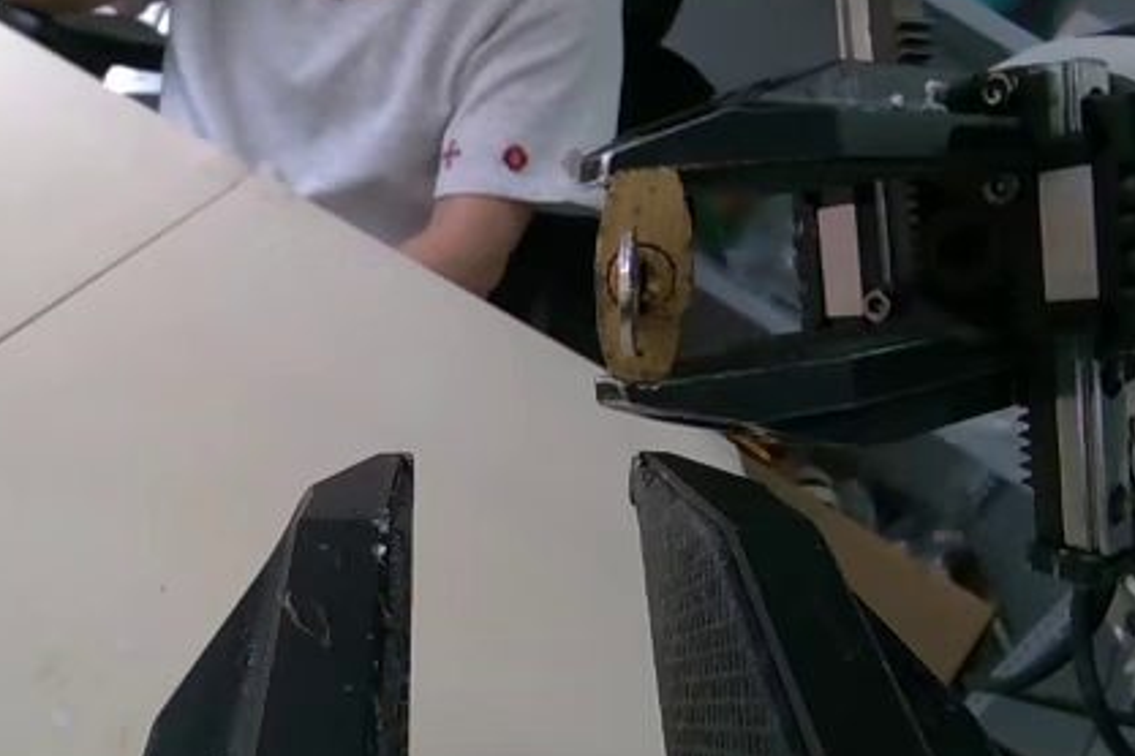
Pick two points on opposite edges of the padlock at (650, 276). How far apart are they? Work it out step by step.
Physical span ≈ 1.1 cm
Opposite edges: (597, 276), (689, 276)
Span in the image = 689 - 597 = 92 px
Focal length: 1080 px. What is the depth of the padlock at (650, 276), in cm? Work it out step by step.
Depth = focal length · physical span / span in the image = 1080 · 1.1 / 92 = 12.9 cm
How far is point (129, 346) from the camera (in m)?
0.449
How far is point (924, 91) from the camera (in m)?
0.150
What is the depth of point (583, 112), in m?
0.872
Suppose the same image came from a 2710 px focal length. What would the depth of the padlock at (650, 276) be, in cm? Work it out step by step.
Depth = focal length · physical span / span in the image = 2710 · 1.1 / 92 = 32.4 cm
